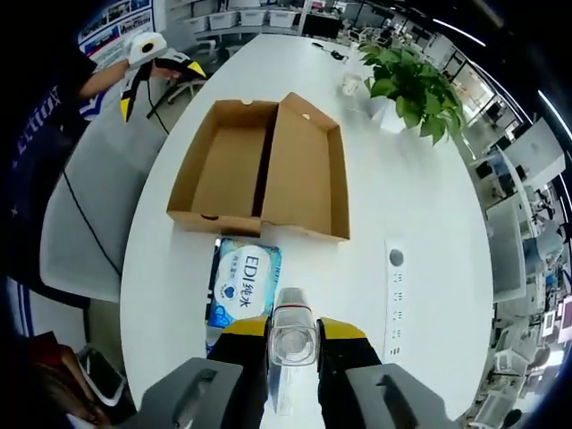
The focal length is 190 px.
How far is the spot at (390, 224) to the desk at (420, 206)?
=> 14.6 cm
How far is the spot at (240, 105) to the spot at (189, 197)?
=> 23.9 cm
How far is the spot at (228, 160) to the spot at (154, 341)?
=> 41.5 cm
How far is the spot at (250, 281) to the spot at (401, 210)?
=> 39.0 cm
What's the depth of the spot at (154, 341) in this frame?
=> 24.0 cm
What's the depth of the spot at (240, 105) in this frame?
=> 34.9 cm
